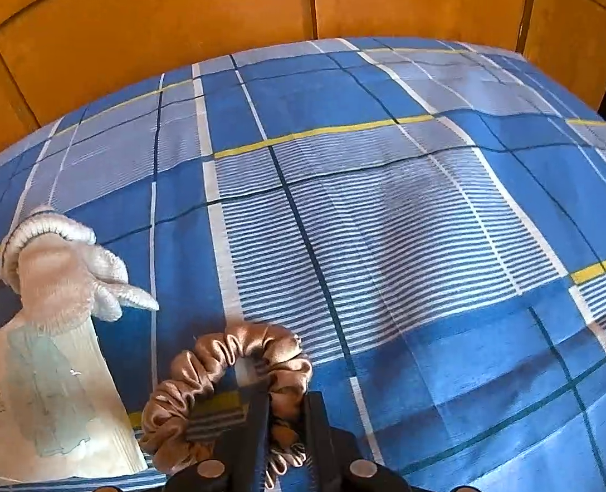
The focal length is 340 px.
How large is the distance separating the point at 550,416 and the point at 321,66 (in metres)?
0.329

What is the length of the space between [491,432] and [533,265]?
93 mm

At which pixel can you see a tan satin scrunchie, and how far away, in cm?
(225, 363), 12.1 cm

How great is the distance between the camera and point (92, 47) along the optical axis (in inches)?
12.06

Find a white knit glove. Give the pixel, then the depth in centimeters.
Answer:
[63,267], 11.6 centimeters

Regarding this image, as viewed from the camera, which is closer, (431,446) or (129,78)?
(431,446)

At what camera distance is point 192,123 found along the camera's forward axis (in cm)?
25.0

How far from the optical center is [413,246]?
0.160 meters

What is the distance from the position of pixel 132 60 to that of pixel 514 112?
41.8 cm

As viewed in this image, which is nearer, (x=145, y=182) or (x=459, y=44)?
(x=145, y=182)

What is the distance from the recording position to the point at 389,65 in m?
0.306

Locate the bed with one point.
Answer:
[459,256]

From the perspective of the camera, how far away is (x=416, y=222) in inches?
6.69

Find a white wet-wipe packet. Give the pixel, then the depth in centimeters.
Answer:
[30,406], 8.5 centimeters

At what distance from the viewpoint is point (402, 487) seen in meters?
0.061

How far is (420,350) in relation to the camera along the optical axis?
0.125 metres

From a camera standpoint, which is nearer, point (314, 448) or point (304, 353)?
point (314, 448)

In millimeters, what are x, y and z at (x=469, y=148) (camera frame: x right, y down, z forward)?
(115, -73, 213)

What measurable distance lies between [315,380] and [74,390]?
0.092m

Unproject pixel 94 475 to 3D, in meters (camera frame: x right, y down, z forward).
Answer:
(-0.079, 0.082, 0.089)

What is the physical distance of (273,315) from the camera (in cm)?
14.0
